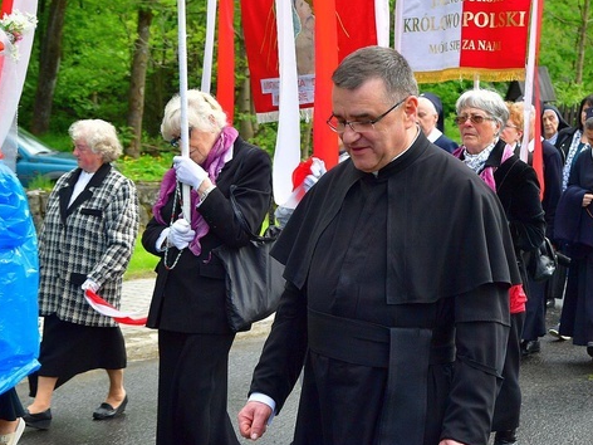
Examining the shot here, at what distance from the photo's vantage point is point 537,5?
7.50 m

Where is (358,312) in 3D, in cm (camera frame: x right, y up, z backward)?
(18, -27, -349)

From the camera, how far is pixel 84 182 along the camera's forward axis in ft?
23.3

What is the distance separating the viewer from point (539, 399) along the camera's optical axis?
306 inches

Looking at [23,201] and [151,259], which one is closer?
[23,201]

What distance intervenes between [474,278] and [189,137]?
2.30 metres

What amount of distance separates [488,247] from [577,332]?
5933 mm

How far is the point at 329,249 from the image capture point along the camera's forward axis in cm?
362

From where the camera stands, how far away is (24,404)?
7614mm

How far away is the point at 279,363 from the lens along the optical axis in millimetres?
3819

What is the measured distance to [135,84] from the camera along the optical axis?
21682 millimetres

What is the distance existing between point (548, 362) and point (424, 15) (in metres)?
3.08

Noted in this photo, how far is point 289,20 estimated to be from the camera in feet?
17.4

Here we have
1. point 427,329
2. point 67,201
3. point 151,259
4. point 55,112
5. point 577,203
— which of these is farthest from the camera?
point 55,112

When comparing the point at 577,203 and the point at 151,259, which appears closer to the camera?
the point at 577,203

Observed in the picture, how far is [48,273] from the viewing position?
7.13 m

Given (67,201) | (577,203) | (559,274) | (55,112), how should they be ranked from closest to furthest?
(67,201)
(577,203)
(559,274)
(55,112)

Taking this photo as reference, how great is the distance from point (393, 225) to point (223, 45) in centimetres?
342

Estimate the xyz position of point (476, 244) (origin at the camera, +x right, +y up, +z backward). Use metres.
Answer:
(0.53, -0.06, -3.46)

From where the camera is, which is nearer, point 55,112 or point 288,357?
point 288,357

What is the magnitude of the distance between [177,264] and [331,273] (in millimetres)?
2003

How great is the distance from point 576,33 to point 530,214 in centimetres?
1683

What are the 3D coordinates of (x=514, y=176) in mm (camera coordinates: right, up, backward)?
(1184, 249, -6373)
